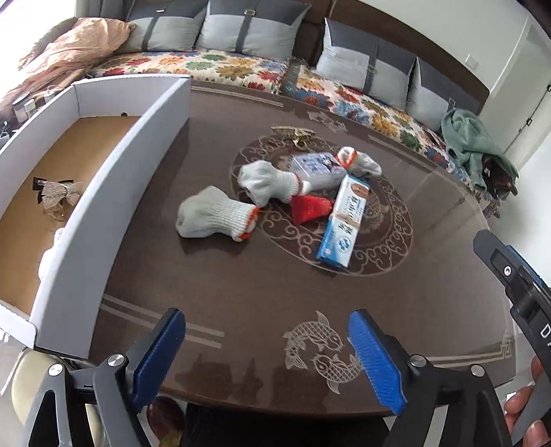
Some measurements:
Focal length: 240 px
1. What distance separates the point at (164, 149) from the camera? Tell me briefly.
From the viewpoint of this photo, the point at (164, 149) is 14.5 in away.
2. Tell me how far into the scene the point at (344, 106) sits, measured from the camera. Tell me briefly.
The distance between the lens and the point at (344, 106) is 35.1 in.
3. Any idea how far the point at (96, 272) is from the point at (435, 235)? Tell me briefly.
Going straight from the point at (96, 272) to the point at (435, 235) covers 23.9 in.
